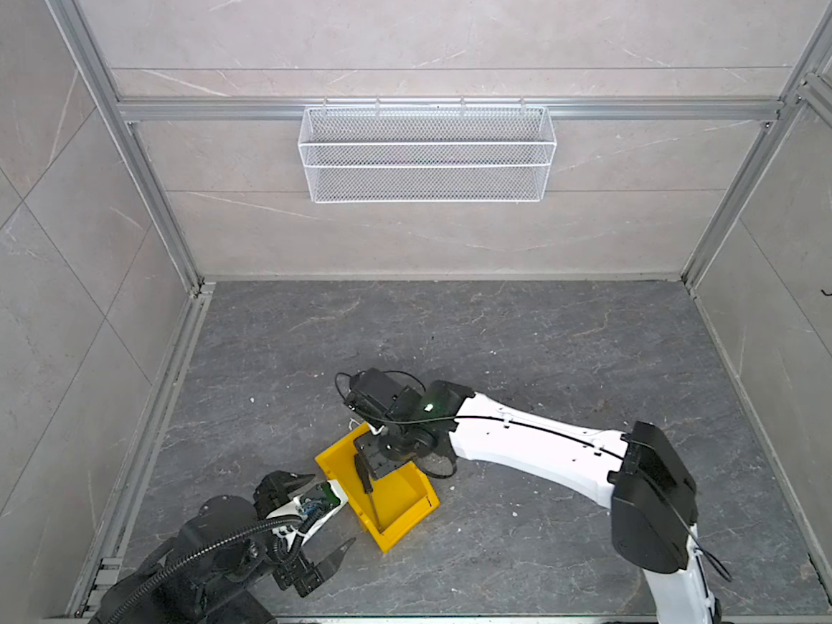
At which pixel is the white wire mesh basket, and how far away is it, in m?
(508, 150), 0.925 m
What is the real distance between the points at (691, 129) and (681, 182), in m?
0.114
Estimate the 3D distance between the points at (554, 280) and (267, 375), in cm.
68.9
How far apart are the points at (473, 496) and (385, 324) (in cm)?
42.3
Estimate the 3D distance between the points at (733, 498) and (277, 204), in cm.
103.1
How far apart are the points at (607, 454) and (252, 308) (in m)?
0.894
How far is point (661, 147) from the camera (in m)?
1.021
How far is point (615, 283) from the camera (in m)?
1.237
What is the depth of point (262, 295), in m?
1.207
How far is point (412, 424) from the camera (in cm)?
59.8
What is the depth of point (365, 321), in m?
1.157
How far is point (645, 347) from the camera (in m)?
1.118
